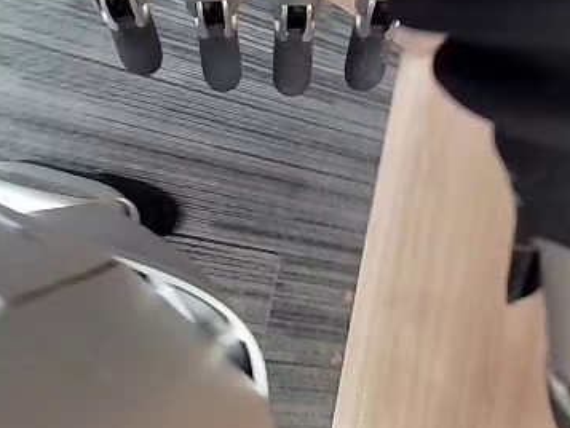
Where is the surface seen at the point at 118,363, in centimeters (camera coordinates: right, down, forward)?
(-4.3, 3.8, 12.8)

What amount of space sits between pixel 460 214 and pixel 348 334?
0.218 m

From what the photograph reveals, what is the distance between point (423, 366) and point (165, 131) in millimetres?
432

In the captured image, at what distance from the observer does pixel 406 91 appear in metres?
0.654

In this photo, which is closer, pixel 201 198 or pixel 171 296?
pixel 171 296

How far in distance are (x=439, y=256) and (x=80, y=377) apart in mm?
567

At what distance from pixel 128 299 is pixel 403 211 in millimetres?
506

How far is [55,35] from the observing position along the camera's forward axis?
534mm

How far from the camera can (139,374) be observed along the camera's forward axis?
12.9cm

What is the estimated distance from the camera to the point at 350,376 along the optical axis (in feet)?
2.145

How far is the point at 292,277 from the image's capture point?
0.642 m

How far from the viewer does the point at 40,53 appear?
0.530 m

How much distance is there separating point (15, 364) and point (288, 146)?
1.775 ft

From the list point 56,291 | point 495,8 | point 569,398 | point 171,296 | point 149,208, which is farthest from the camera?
point 149,208

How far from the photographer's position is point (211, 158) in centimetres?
59.9

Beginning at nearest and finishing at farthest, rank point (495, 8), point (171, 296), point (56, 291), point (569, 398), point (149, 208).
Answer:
point (495, 8) < point (569, 398) < point (56, 291) < point (171, 296) < point (149, 208)

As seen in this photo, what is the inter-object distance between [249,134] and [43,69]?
25.0 cm

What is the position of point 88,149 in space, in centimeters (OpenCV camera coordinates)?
(-22.6, -7.5, 55.0)

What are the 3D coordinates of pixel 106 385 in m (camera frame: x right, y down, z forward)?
(-0.043, 0.041, 0.120)

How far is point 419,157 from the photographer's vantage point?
0.617m

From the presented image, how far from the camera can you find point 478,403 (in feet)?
2.115

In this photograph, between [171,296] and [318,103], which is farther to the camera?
[318,103]

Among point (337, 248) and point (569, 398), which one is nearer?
point (569, 398)
